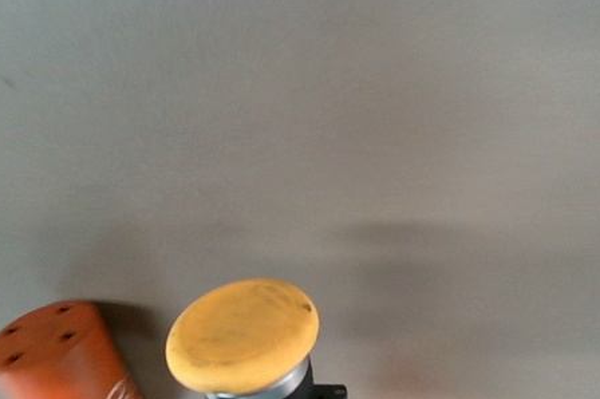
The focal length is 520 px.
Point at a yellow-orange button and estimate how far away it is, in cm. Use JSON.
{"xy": [243, 338], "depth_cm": 12.7}
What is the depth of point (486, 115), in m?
0.153
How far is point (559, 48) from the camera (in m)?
0.141
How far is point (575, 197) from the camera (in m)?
0.162
